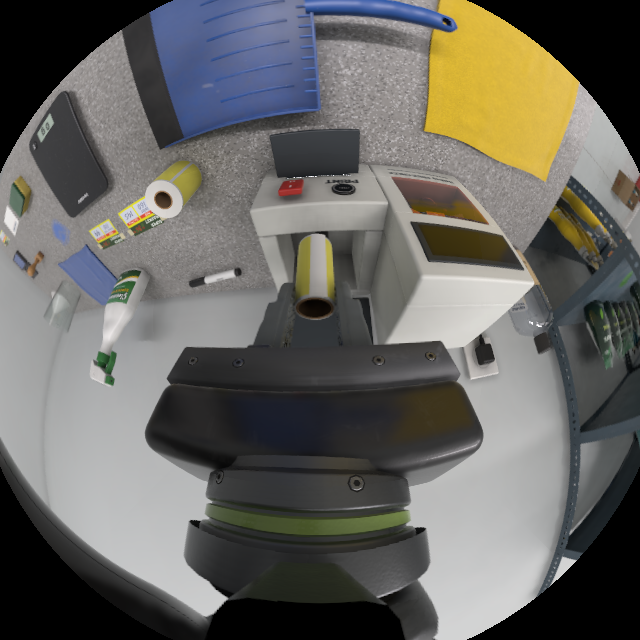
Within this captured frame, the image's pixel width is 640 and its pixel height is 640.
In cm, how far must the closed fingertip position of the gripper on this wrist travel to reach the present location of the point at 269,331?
6.5

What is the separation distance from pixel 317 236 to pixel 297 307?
0.063 meters

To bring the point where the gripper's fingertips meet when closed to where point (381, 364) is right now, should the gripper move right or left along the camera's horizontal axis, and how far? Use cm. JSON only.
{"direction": "right", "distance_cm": 2.5}

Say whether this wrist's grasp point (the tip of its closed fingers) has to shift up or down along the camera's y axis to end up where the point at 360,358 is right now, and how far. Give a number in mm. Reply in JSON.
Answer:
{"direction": "down", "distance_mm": 35}

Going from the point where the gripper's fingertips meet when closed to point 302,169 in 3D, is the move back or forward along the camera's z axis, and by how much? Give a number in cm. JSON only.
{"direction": "forward", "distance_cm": 3.3}

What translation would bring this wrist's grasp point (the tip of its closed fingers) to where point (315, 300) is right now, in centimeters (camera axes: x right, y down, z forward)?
(0.0, 0.6, 0.5)

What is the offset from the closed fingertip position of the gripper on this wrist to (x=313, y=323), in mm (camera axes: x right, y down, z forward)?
(-5, 26, 119)

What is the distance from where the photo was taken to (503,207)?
0.773 feet

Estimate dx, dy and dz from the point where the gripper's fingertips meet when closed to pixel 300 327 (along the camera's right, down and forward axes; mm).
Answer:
(-22, 31, 118)

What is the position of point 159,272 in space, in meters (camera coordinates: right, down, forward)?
(-0.367, -0.109, 0.380)

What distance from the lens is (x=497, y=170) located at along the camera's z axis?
18.2 cm

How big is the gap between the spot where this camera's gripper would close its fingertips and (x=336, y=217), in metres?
0.080

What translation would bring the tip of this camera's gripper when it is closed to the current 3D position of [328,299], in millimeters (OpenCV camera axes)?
(9, 8, -23)

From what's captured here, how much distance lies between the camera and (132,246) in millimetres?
299

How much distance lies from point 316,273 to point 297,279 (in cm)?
1.6

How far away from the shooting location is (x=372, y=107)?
0.148 metres

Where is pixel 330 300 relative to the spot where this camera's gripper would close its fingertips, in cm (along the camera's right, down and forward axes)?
(1.1, 0.8, -2.2)

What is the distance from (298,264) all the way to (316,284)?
1.24 inches

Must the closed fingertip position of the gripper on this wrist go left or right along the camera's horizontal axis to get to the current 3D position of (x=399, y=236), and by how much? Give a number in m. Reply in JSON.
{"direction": "right", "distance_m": 0.068}

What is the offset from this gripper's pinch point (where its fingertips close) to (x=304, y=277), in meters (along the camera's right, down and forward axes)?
(-0.007, -0.009, -0.017)
